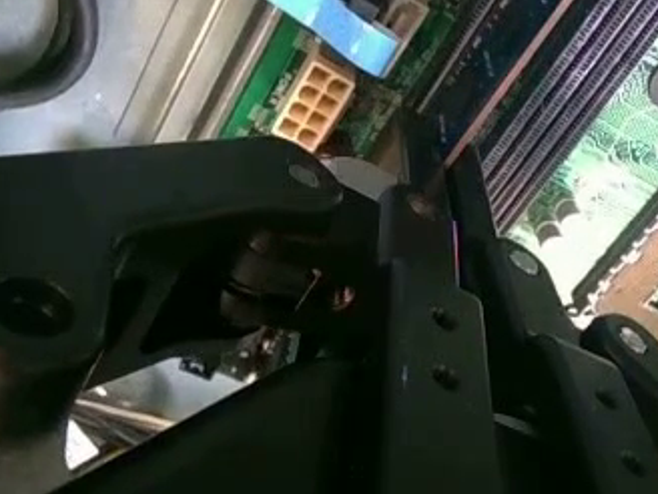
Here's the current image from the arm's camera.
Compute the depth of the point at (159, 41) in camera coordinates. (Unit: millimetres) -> 178 millimetres
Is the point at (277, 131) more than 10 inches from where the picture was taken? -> No
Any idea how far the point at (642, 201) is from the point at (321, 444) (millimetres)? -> 128 millimetres
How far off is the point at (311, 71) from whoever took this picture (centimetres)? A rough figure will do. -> 16 centimetres
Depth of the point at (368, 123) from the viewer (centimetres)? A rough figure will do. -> 17 centimetres
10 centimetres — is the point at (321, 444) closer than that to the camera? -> Yes
